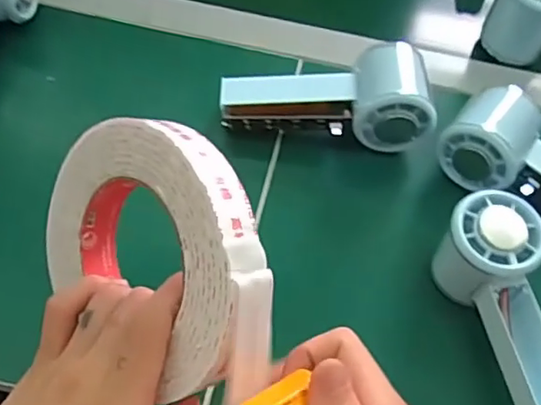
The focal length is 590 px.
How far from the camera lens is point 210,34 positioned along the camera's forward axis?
50.1 centimetres

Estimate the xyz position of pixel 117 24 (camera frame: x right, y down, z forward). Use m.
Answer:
(-0.124, -0.145, 0.500)

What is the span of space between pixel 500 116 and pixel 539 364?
0.170 m

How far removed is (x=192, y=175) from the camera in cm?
25.1

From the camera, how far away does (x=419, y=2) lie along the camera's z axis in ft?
3.812

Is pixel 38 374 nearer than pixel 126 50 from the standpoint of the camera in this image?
Yes

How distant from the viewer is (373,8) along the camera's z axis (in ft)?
3.927

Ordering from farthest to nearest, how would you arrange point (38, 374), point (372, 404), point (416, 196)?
point (416, 196)
point (38, 374)
point (372, 404)

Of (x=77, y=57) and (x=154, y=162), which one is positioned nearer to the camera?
(x=154, y=162)

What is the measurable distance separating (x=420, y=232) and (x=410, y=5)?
882mm

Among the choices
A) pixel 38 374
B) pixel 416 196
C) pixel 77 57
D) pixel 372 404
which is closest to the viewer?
pixel 372 404

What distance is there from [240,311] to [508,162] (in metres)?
0.235

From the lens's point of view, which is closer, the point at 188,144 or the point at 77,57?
the point at 188,144

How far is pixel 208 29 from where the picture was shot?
503 millimetres

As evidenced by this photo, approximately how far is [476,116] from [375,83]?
75 millimetres

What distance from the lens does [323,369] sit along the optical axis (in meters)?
0.239

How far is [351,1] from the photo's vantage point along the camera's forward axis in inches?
47.37

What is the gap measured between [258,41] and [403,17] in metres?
0.769

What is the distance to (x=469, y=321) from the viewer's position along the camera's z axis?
370 millimetres

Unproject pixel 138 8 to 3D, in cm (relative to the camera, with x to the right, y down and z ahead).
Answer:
(-10.9, -16.2, 51.3)

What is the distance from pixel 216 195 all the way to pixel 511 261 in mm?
187

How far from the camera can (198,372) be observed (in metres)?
0.258

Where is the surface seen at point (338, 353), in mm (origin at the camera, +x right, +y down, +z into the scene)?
(30, 68, 258)
